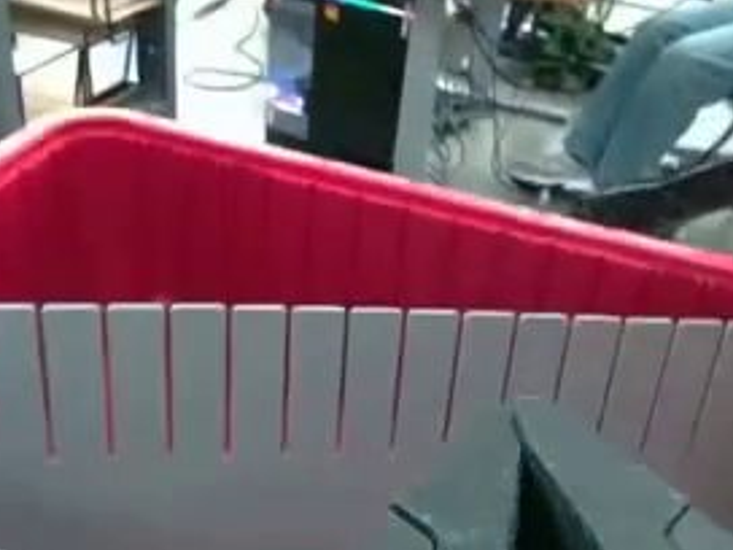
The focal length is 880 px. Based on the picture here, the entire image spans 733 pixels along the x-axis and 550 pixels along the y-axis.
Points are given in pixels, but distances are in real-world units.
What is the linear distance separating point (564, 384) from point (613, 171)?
2.173 metres

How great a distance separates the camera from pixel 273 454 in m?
0.508

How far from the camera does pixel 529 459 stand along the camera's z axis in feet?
0.278

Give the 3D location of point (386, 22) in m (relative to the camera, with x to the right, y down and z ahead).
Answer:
(0.058, -0.657, 2.287)

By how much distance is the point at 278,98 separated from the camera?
264.2cm

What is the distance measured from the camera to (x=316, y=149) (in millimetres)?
2621

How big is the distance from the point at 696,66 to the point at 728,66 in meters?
0.085

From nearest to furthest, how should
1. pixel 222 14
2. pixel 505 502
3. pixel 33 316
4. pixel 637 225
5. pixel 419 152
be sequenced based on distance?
pixel 505 502
pixel 33 316
pixel 637 225
pixel 419 152
pixel 222 14

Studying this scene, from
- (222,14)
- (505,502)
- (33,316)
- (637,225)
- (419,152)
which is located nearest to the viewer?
(505,502)

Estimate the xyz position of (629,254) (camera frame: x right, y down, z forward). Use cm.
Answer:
(16.1, -1.2, 52.1)

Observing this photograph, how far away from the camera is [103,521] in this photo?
51.5 cm

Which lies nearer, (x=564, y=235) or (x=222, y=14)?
(x=564, y=235)

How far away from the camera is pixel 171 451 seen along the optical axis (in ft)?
1.641

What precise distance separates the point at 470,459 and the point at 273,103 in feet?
8.672

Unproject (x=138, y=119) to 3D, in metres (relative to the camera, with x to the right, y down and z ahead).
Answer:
(-0.151, -0.104, 0.600)

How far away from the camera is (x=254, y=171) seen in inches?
22.84

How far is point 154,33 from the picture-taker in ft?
6.205

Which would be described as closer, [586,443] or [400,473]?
[586,443]

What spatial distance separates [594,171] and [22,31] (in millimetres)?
1615

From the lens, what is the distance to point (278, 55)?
8.466ft

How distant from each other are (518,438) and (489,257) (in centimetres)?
46.6

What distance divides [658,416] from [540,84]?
9.542ft

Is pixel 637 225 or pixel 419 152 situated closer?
pixel 637 225
